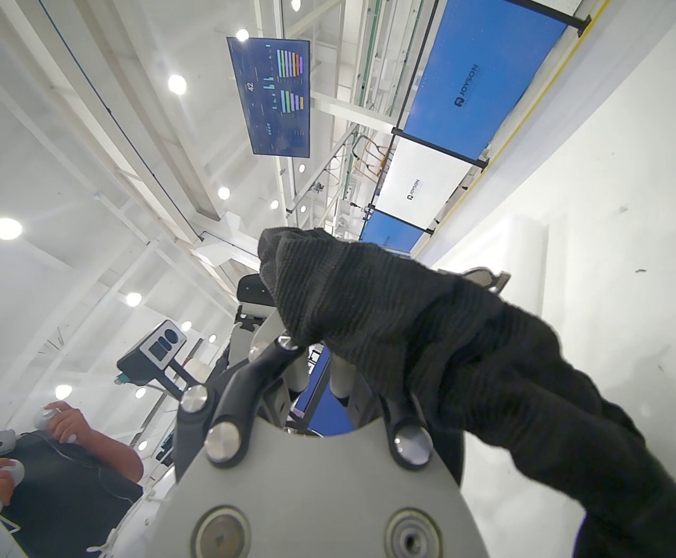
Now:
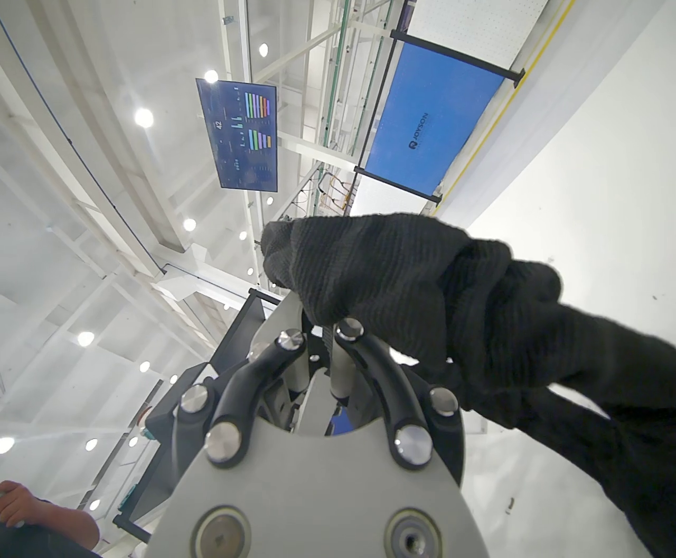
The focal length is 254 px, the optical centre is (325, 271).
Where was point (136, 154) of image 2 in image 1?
[172, 121]
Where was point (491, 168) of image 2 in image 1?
[548, 129]
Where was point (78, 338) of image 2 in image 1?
[127, 298]
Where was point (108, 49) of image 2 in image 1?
[139, 12]
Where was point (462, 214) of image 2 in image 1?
[509, 182]
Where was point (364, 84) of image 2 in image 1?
[404, 36]
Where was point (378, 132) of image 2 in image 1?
[419, 90]
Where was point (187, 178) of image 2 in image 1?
[220, 146]
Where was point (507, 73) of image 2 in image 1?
[570, 19]
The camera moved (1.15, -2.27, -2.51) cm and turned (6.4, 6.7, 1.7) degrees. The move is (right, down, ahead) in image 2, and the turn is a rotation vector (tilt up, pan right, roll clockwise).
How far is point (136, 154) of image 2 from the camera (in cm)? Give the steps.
Same point in image 1: (172, 121)
Lens distortion: small
Corrected for the turn = (172, 121) rotated by (-6.4, -6.7, -1.7) degrees = (135, 152)
Shift in y = 152 - 154 = -2 px, too small to triangulate
Estimated depth ≈ 322.3 cm
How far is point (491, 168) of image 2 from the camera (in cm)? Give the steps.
Same point in image 1: (548, 129)
Lens distortion: too large to triangulate
Estimated depth ≈ 207.5 cm
